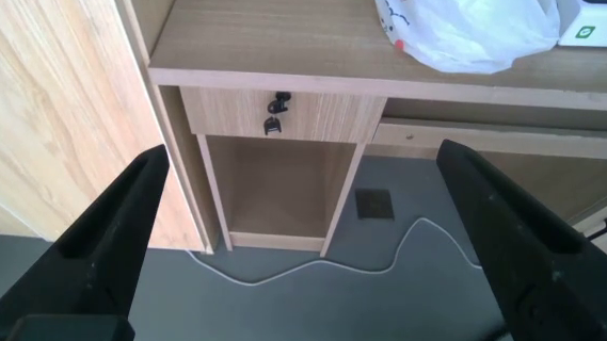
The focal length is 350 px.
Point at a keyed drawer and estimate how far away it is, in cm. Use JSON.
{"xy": [322, 116], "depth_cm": 49.9}
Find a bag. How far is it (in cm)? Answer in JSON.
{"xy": [472, 19], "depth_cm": 36.3}
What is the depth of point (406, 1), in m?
0.409
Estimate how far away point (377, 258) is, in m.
1.010
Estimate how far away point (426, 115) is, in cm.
50.4
